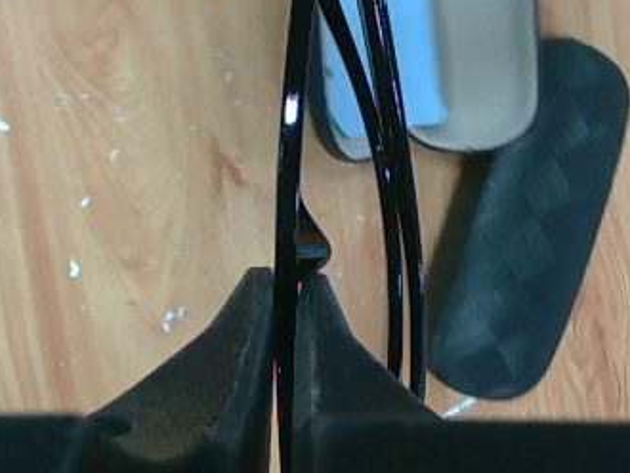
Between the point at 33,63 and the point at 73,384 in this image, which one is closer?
the point at 33,63

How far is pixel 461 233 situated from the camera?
313 mm

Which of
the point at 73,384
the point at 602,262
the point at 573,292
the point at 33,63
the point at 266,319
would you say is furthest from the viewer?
the point at 602,262

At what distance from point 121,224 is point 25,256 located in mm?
37

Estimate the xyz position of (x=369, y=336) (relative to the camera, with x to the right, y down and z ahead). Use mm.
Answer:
(24, 44, 333)

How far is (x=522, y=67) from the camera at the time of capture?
0.291m

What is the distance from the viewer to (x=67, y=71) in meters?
0.278

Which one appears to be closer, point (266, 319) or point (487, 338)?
point (266, 319)

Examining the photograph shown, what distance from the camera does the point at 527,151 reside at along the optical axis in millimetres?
305

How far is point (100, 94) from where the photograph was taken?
28.3cm

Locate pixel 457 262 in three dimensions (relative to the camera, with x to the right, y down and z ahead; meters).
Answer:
(0.059, 0.010, 0.309)

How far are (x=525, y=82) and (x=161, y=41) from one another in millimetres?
145

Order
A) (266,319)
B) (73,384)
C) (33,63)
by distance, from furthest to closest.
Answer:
1. (73,384)
2. (33,63)
3. (266,319)

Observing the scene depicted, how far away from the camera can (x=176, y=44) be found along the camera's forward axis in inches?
11.39

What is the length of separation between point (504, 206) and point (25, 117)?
19.2cm

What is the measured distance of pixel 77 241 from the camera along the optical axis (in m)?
0.288

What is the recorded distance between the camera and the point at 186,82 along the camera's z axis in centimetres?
29.2

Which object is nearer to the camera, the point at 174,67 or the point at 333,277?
the point at 174,67

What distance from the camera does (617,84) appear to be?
31.5 centimetres

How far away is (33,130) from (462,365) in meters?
0.195

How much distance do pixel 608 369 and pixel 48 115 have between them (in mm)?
290

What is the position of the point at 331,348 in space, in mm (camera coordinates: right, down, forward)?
(2, 15, 103)

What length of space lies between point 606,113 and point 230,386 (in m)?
0.269
